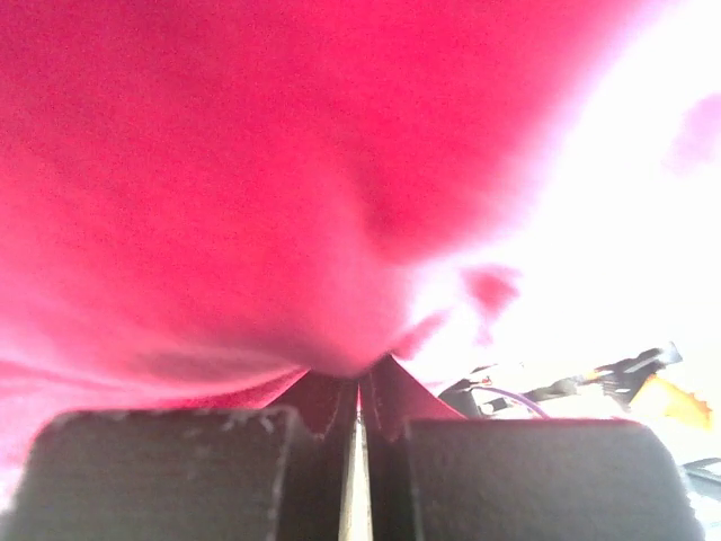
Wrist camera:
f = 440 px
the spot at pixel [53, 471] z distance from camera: 0.030 m.
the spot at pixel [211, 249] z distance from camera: 0.080 m.
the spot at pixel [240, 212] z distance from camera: 0.077 m.
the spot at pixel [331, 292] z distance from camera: 0.092 m.
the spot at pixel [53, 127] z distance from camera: 0.062 m.
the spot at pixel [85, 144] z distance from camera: 0.064 m.
